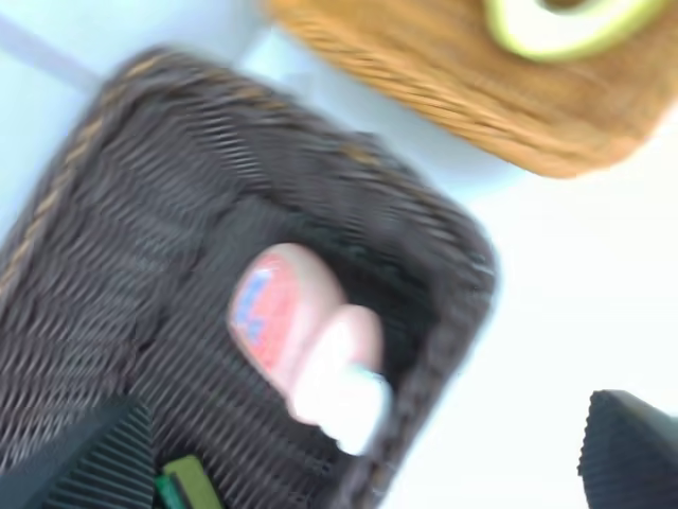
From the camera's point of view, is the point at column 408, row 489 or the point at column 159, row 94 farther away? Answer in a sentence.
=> Looking at the point at column 159, row 94 and the point at column 408, row 489, the one further back is the point at column 408, row 489.
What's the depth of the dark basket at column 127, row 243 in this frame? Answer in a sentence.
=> The depth of the dark basket at column 127, row 243 is 33.2 centimeters.
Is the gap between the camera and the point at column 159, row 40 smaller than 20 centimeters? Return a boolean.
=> False
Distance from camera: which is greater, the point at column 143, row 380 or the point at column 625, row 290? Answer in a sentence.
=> Measured from the camera, the farther of the point at column 143, row 380 and the point at column 625, row 290 is the point at column 143, row 380.
